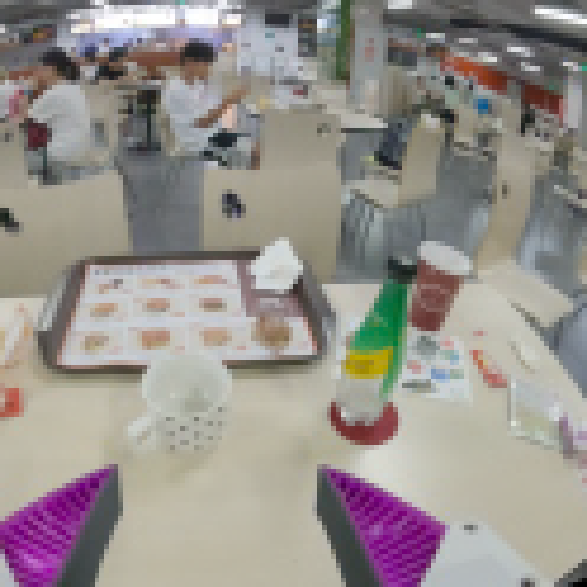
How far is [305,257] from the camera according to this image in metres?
1.002

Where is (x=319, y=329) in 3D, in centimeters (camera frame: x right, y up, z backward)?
(3.7, -4.9, -58.2)

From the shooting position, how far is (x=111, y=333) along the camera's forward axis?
1.786ft

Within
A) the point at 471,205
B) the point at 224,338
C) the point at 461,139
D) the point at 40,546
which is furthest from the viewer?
the point at 461,139

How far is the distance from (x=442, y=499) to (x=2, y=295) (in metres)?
0.939

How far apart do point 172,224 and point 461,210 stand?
261.3 cm

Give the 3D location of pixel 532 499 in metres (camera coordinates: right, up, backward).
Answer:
(0.309, -0.240, -0.395)

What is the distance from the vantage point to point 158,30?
19.222 feet

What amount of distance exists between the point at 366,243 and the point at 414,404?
2271 mm

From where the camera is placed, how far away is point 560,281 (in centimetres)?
271.3

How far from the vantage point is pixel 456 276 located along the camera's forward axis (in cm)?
58.7

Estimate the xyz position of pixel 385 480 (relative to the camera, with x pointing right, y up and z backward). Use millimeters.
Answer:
(107, -200, -412)

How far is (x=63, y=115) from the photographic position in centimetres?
204.0

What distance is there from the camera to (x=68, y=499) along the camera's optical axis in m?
0.100

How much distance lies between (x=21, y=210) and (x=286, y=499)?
77.6 cm

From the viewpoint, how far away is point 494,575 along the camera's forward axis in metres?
0.069

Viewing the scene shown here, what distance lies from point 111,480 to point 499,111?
20.664 feet

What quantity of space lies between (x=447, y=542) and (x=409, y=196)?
2050 mm

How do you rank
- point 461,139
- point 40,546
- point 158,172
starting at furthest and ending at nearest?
point 461,139 → point 158,172 → point 40,546

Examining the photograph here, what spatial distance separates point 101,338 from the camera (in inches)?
21.01

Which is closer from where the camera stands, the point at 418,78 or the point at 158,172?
the point at 158,172

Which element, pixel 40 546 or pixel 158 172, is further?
pixel 158 172

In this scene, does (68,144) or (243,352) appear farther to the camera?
(68,144)
